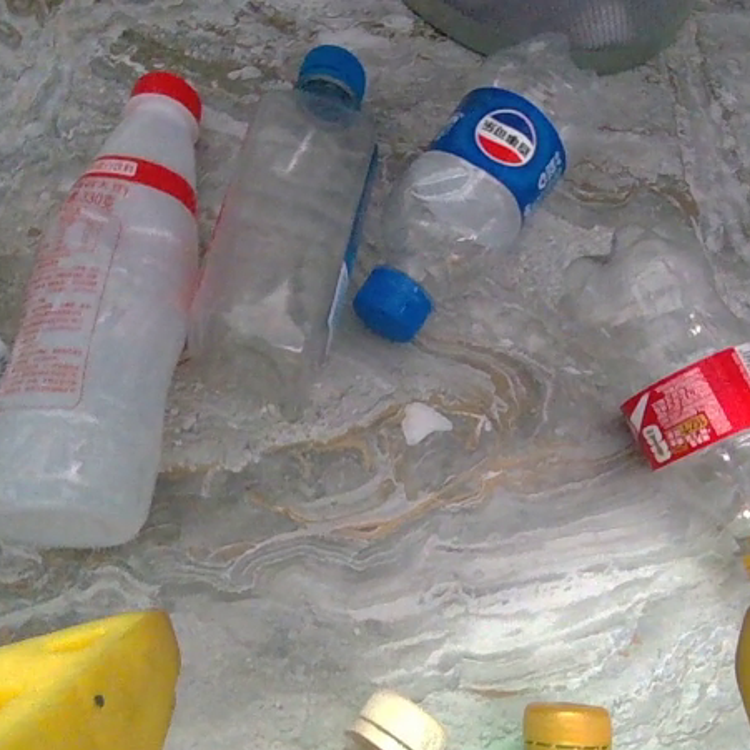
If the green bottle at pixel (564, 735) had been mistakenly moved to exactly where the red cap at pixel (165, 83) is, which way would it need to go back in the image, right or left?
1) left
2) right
2) right

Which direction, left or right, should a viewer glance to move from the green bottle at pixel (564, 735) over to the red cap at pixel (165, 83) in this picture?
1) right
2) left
2) left

